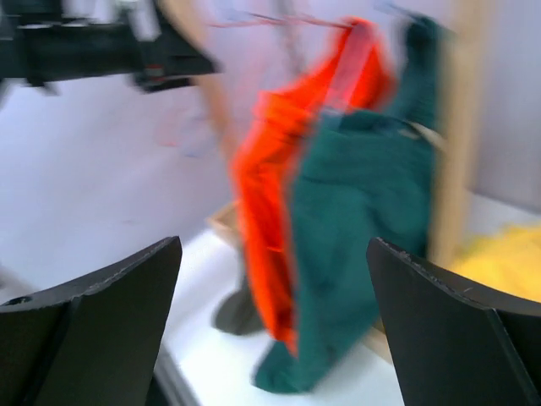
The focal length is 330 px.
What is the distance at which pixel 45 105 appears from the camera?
0.608 metres

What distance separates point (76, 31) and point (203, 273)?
1.755 feet

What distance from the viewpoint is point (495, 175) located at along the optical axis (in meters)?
0.659

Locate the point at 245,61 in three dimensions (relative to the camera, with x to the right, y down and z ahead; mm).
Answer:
(-82, -330, 807)

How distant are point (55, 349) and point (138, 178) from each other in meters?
0.778

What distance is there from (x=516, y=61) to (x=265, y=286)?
1.809ft

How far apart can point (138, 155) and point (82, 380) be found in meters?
0.750

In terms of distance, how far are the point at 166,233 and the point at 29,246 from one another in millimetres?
318

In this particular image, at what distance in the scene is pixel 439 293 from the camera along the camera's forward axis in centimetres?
8.8

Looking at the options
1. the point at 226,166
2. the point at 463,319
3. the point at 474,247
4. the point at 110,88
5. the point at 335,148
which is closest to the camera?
the point at 463,319

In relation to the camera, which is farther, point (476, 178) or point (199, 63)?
point (476, 178)

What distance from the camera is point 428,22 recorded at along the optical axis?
0.386m

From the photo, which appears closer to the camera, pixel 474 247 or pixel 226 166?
pixel 474 247

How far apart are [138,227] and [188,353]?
1.237 ft

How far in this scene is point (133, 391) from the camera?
10.0cm

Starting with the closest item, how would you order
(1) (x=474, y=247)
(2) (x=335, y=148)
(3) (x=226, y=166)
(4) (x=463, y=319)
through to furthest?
1. (4) (x=463, y=319)
2. (2) (x=335, y=148)
3. (1) (x=474, y=247)
4. (3) (x=226, y=166)

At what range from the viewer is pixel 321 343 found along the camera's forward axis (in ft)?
1.339

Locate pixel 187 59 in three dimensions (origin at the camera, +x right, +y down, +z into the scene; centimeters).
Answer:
(-11.3, -16.4, 39.5)

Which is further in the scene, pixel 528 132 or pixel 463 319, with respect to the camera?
pixel 528 132

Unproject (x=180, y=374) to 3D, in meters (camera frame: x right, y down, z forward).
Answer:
(-0.180, 0.336, 0.569)

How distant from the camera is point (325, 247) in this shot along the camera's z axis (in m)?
0.343

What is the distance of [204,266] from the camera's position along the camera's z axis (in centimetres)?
74.8

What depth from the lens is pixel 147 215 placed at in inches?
32.93
